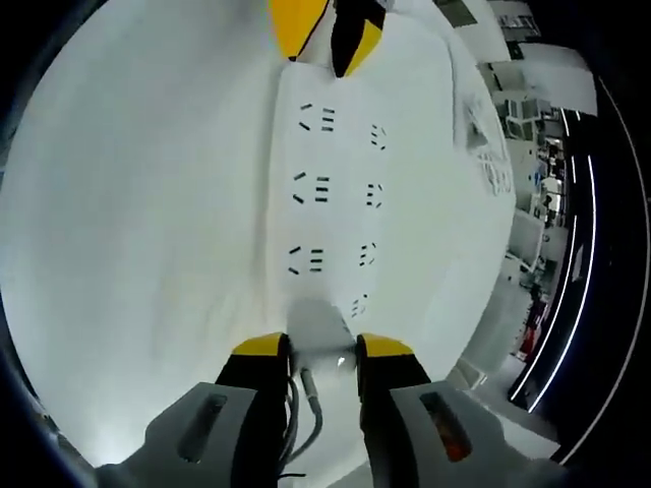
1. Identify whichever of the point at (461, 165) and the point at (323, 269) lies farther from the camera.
The point at (461, 165), I'd say.
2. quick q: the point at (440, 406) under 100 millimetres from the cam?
yes
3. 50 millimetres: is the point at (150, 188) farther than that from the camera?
yes
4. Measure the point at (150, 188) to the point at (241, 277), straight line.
Around 87 millimetres, point to point.
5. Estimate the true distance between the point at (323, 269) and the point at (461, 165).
I get 281 millimetres.
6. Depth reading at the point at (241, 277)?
About 142 millimetres.
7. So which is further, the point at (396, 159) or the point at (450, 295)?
The point at (450, 295) sits farther back.
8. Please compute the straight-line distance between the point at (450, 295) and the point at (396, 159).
Just about 303 millimetres.
